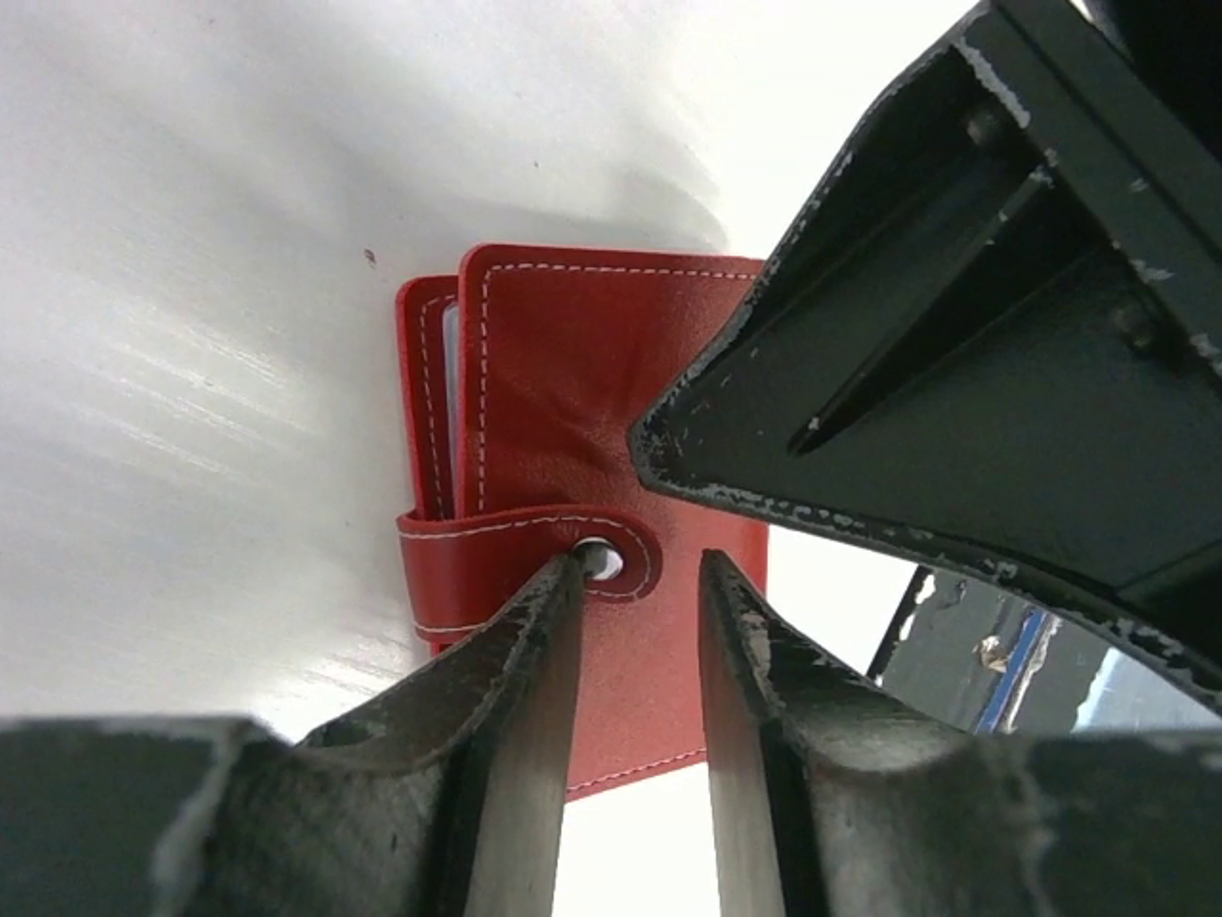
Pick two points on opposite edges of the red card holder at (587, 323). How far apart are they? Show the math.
Actual size: about 10.1 cm
Opposite edges: (580, 250), (585, 792)
Apparent size = sqrt((585 - 580)^2 + (792 - 250)^2) = 542 px
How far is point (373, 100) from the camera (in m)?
0.14
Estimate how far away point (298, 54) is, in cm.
12.7
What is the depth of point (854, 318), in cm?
11.2
